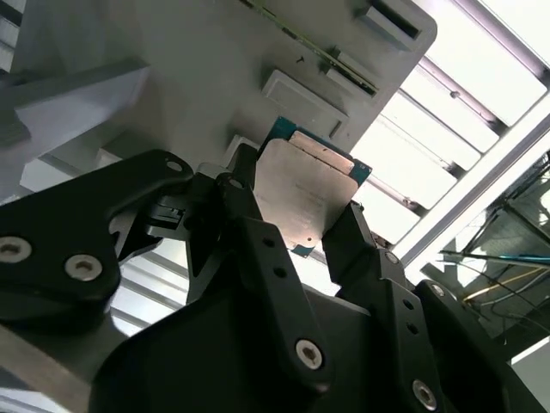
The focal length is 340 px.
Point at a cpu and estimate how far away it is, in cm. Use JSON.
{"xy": [306, 185], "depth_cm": 14.2}
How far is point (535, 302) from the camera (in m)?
1.378
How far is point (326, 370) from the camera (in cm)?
6.2
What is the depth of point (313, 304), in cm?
8.6
